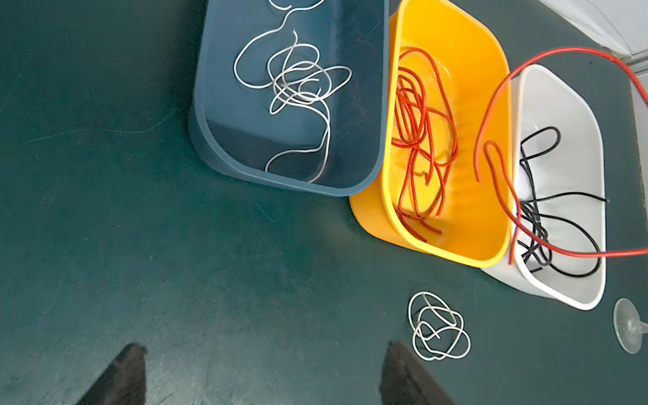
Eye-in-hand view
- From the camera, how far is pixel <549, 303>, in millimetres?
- approx. 529 millimetres
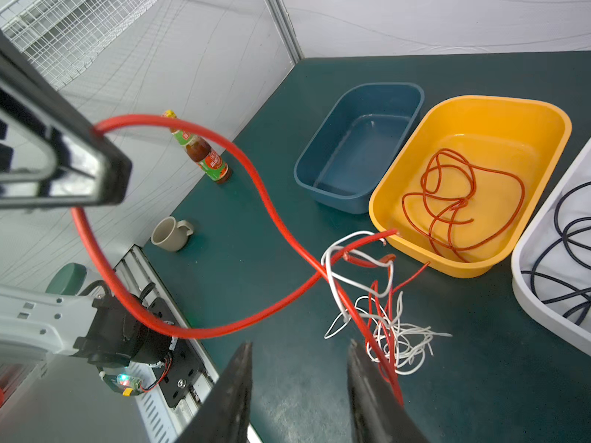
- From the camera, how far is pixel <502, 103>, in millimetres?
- approx. 353 millimetres
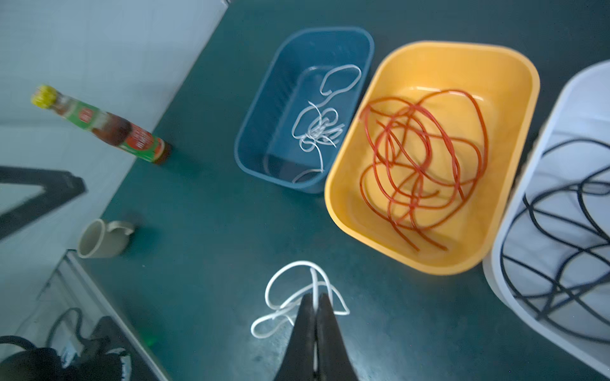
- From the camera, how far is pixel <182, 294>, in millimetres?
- approx. 347 millimetres
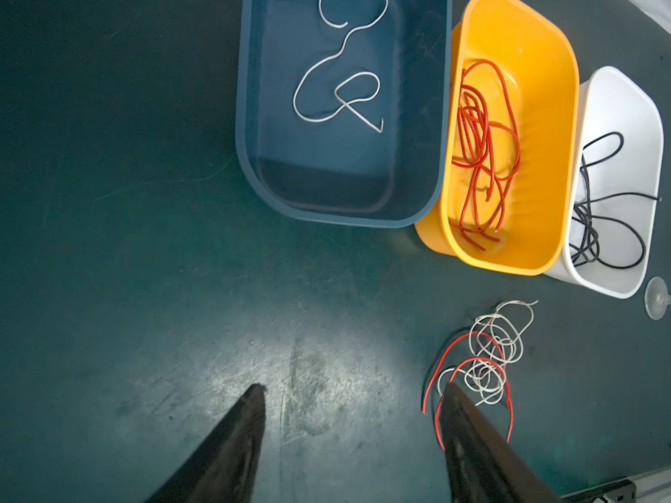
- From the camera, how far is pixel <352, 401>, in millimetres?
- approx. 278 millimetres
